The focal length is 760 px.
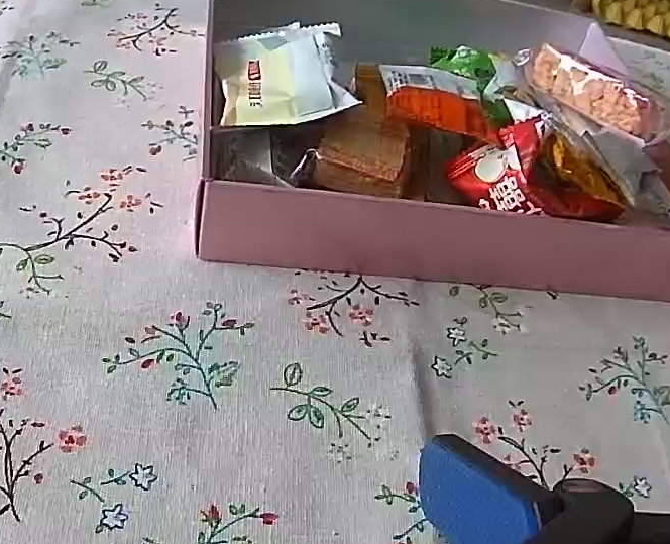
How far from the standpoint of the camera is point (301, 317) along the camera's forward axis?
302 mm

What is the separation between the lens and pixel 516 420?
0.969 feet

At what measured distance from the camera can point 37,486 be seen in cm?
23.4

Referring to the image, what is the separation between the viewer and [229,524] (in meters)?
0.24

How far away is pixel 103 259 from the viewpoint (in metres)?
0.30

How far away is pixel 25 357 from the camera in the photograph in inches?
10.48

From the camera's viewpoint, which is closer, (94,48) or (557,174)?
(557,174)

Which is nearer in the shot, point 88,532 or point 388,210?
point 88,532

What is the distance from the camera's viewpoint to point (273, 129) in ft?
1.06

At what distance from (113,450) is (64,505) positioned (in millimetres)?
27

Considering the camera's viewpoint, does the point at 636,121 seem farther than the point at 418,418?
Yes

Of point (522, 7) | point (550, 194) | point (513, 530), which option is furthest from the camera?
point (522, 7)

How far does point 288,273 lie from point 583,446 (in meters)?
0.14

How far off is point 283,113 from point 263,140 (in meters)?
0.02

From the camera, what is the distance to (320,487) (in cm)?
25.7

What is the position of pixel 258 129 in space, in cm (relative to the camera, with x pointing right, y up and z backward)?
(-3.2, 6.2, -32.1)

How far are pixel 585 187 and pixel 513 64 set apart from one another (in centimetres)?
10.9

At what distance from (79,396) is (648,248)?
255 mm

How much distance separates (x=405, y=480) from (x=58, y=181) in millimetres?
204

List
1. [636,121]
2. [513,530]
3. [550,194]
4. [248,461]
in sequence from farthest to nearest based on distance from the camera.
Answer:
[636,121], [550,194], [248,461], [513,530]

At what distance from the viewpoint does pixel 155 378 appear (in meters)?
0.27

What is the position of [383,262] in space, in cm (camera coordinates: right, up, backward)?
(2.1, 0.4, -32.1)

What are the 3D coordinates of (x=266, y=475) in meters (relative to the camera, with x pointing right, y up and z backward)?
(-0.022, -0.071, -0.257)
